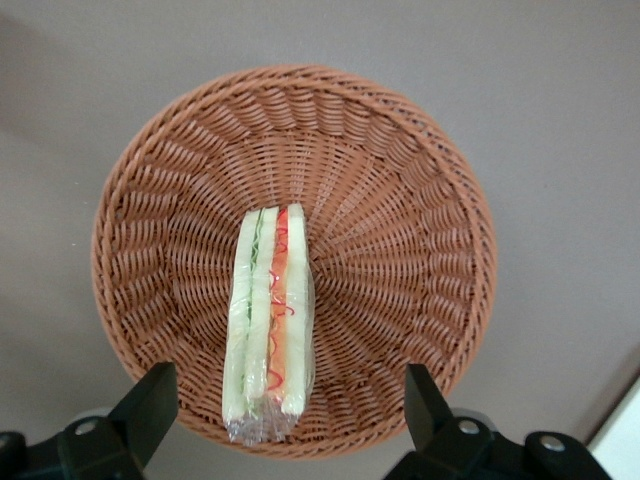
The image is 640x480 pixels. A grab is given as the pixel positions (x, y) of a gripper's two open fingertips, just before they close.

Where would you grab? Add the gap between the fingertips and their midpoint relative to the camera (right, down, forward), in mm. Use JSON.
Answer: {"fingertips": [[213, 313], [327, 310]], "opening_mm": 74, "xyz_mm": [-34, 43, 251]}

